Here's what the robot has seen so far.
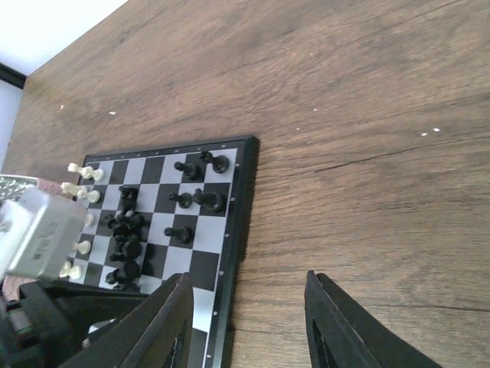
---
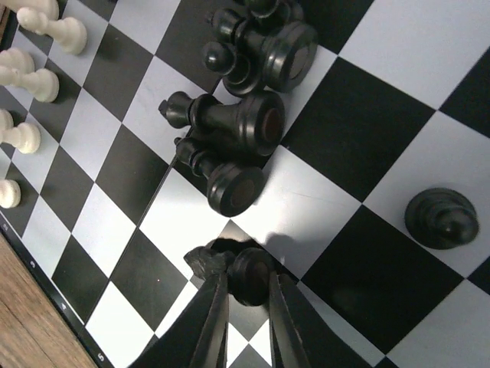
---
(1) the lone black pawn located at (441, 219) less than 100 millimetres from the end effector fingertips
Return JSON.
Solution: {"answer": true}
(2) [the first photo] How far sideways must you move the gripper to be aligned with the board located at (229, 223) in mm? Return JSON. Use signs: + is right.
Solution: {"right_mm": -15}
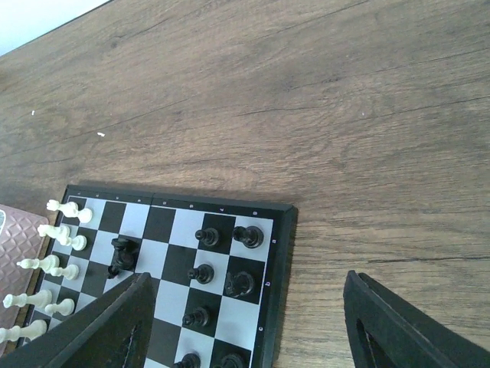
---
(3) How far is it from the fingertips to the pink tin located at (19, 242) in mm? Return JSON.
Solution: {"answer_mm": 368}
